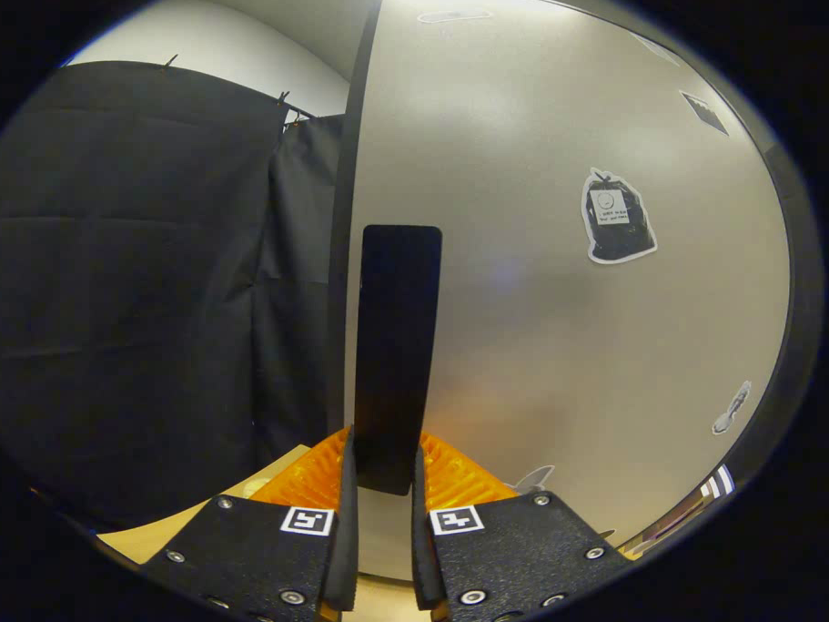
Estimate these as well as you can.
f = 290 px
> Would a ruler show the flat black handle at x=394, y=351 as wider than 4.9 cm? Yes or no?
no
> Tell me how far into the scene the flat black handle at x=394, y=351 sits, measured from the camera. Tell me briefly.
The distance from the camera to the flat black handle at x=394, y=351 is 12 cm.
